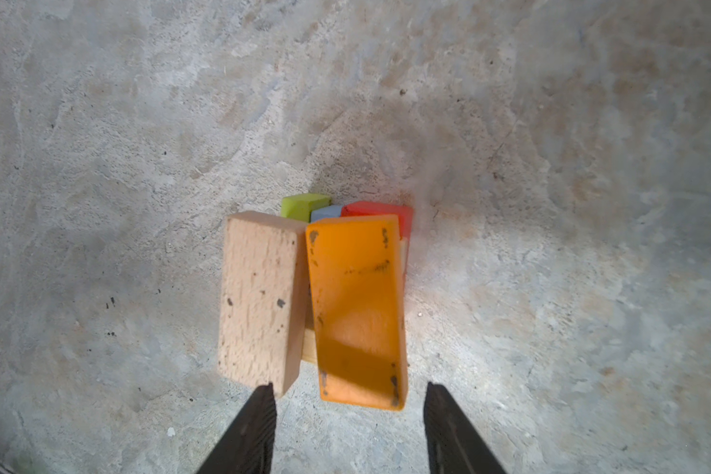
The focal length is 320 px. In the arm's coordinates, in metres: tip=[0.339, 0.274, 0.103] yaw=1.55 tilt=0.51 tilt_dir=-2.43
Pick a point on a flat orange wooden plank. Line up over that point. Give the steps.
Flat orange wooden plank: pixel (356, 308)
Spot straight below the gripper: (358, 382)
Error right in the picture ≈ 0.001 m
Error up in the picture ≈ 0.023 m
Picture right, in the arm's axes = (cos(yaw), sin(yaw)) = (cos(1.55), sin(1.55)) = (0.021, 1.000)
Picture up, in the arm's axes = (-sin(yaw), cos(yaw)) = (-1.000, 0.021)
Move = error right × picture right + error up × picture up = 0.001 × (0.021, 1.000) + 0.023 × (-1.000, 0.021) = (-0.023, 0.001) m
Goal = tip + move = (0.339, 0.274) + (-0.023, 0.001) = (0.316, 0.275) m
Length of the move = √((-0.023)² + 0.001²) = 0.023 m
Already lined up (within 0.02 m)? 0.023 ≥ 0.02, so no
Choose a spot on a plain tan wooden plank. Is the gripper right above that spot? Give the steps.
Plain tan wooden plank: pixel (259, 298)
Spot straight below the gripper: (358, 382)
Error right in the picture ≈ -0.035 m
Error up in the picture ≈ 0.022 m
Picture right, in the arm's axes = (cos(yaw), sin(yaw)) = (cos(1.55), sin(1.55)) = (0.021, 1.000)
Picture up, in the arm's axes = (-sin(yaw), cos(yaw)) = (-1.000, 0.021)
Move = error right × picture right + error up × picture up = -0.035 × (0.021, 1.000) + 0.022 × (-1.000, 0.021) = (-0.023, -0.035) m
Goal = tip + move = (0.339, 0.274) + (-0.023, -0.035) = (0.316, 0.239) m
Length of the move = √((-0.023)² + (-0.035)²) = 0.042 m
Lined up (within 0.02 m)? 0.042 ≥ 0.02, so no
